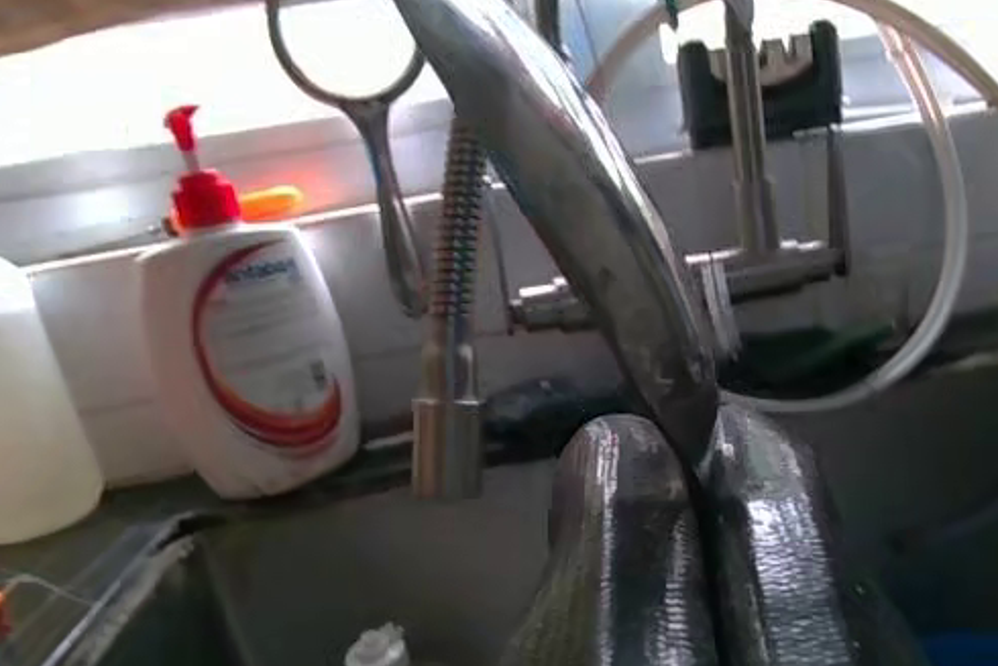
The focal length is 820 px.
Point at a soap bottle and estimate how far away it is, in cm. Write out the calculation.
Pixel: (31, 463)
Edge pixels: (34, 304), (34, 536)
Size in the image = 536 - 304 = 232 px
True size ≈ 11.6 cm
Depth = focal length × true size / size in the image = 820 × 11.6 / 232 = 41.0 cm
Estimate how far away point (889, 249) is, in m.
0.463
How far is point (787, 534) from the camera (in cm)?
6.8
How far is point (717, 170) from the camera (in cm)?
44.5
